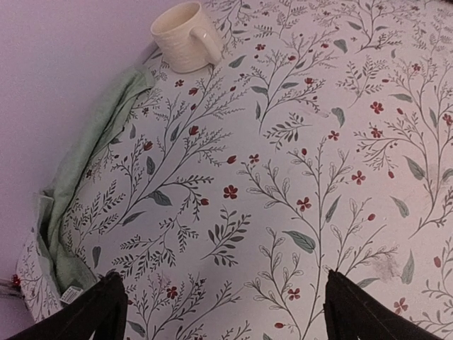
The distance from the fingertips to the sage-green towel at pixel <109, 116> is 36.7 cm.
